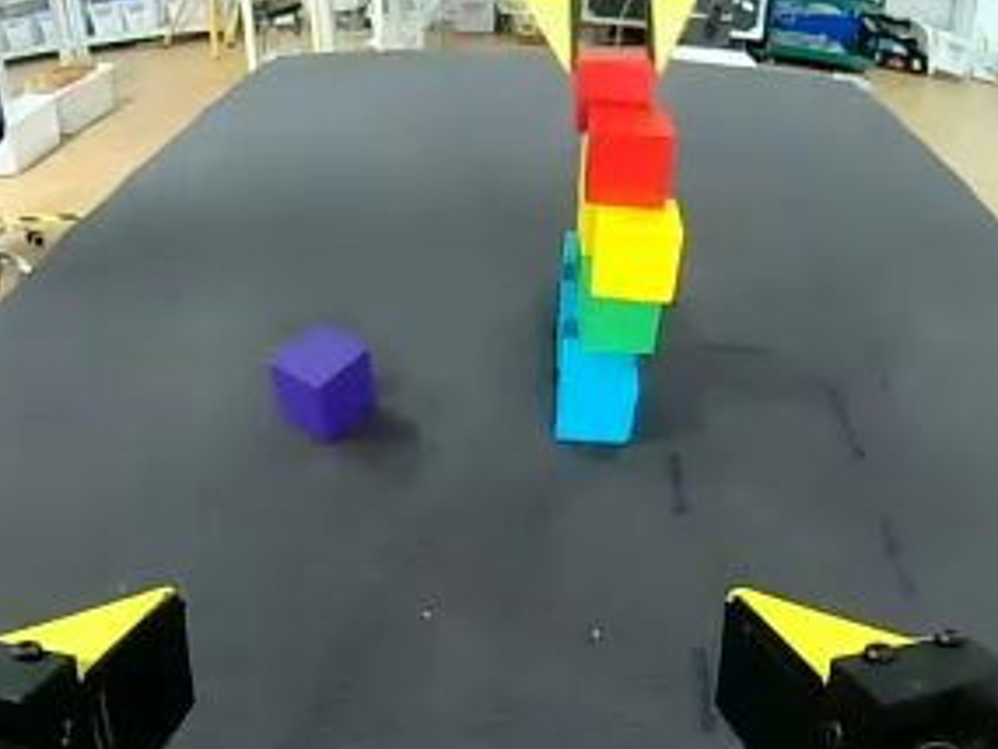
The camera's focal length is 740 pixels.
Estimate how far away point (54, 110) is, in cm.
275.4
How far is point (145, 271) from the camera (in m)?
0.408
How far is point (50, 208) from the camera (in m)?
2.271
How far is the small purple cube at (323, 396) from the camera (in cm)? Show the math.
Actual span ≈ 4.6 cm
Endpoints: (323, 327), (323, 439)
Span in the image = 439 − 327 = 112 px
Depth = focal length × actual span ÷ span in the image = 740 × 4.6 ÷ 112 = 30.4 cm
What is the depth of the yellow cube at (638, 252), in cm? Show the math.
Actual span ≈ 3.4 cm
Endpoints: (587, 255), (681, 251)
Span in the image = √((681 − 587)² + (255 − 251)²) = 94 px
Depth = focal length × actual span ÷ span in the image = 740 × 3.4 ÷ 94 = 26.8 cm
